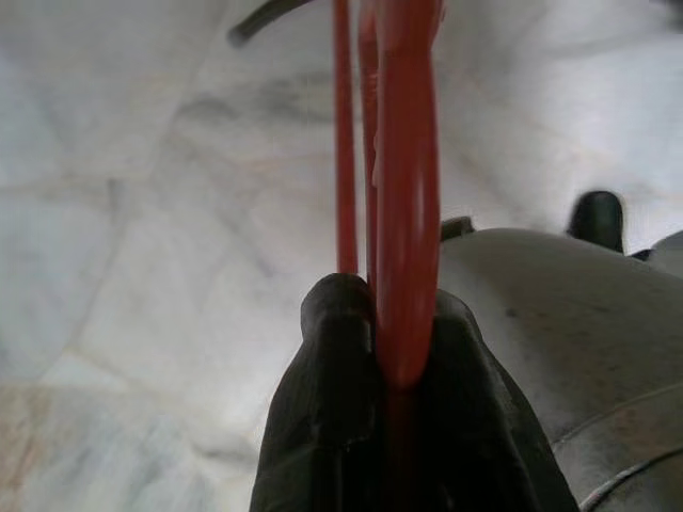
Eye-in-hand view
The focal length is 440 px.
**At what distance from the camera does pixel (422, 169) appear? Measure in m.**
0.061

**i need the depth for pixel (591, 99)
Measure in m.**
0.584

**Looking at this photo, what's the depth of pixel (494, 194)? Measure in m.**
0.605

**Compare the depth of pixel (520, 408) and pixel (88, 278). Which is farther?**
pixel (88, 278)

**depth of pixel (273, 338)
Measure in m.**
0.669

**Along the viewing direction, how far away is pixel (211, 76)? Measure in m.**
0.627

**Please give distance of pixel (520, 408) from pixel (422, 169). Measure in m.**
0.036

